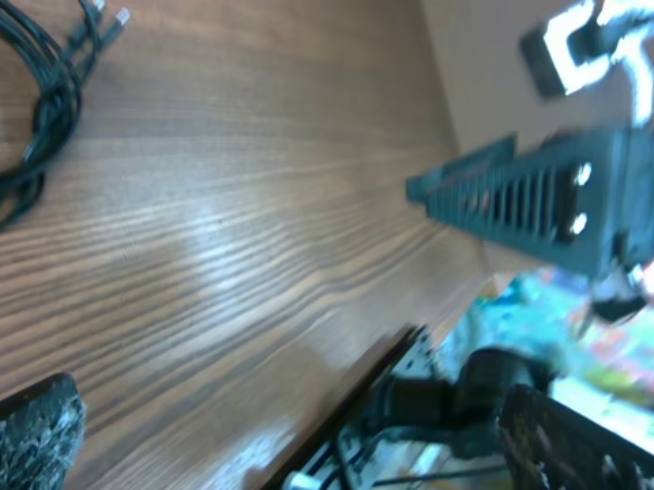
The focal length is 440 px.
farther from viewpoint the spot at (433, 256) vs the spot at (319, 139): spot at (433, 256)
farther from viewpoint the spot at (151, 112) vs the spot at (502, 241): spot at (151, 112)
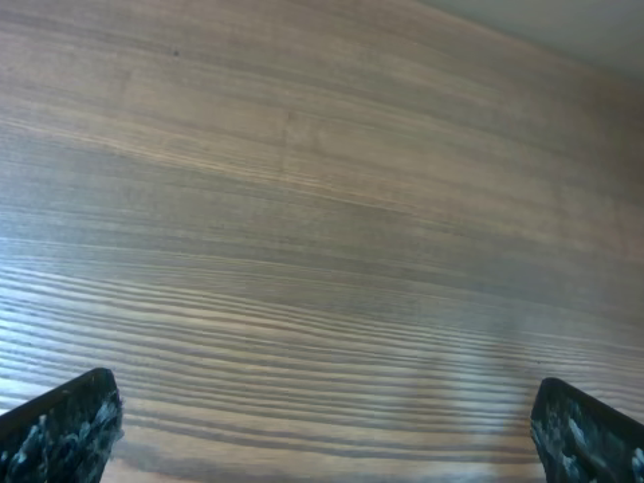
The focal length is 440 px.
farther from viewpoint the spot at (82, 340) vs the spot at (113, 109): spot at (113, 109)
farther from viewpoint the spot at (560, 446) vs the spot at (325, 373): spot at (325, 373)
